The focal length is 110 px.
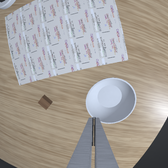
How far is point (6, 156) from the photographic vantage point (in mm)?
437

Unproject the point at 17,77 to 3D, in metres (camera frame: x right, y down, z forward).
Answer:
(-0.190, -0.018, 0.280)

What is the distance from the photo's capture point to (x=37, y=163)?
1.321ft

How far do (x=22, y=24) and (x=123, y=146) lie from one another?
0.480m

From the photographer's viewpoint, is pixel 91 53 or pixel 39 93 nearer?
pixel 91 53

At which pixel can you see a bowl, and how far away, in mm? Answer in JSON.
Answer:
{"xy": [111, 100], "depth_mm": 271}

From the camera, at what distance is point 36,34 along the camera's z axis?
24.1 centimetres

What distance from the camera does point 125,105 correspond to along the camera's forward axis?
25.9 cm

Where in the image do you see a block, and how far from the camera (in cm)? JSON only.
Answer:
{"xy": [45, 102], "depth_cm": 27.4}

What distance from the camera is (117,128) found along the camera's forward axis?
30.0 centimetres

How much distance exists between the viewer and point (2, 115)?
0.333 metres

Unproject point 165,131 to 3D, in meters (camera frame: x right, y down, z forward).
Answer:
(1.260, 0.745, 1.313)

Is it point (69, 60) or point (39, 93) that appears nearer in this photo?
point (69, 60)

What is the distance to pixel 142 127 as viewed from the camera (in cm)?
29.4

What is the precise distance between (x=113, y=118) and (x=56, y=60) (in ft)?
0.651

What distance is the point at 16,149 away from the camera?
38.9 centimetres

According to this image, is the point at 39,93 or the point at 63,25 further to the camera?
the point at 39,93

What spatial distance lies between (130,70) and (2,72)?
1.185ft

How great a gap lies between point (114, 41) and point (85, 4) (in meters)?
0.112
